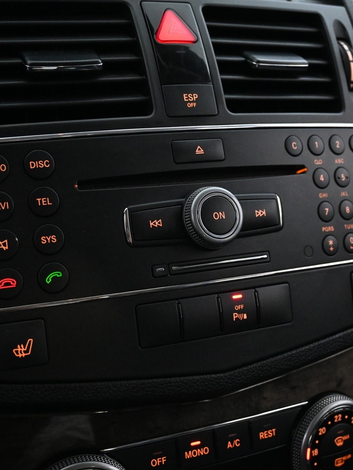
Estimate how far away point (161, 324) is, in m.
0.348
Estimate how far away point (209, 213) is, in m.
0.346
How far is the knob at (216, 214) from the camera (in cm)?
35.2
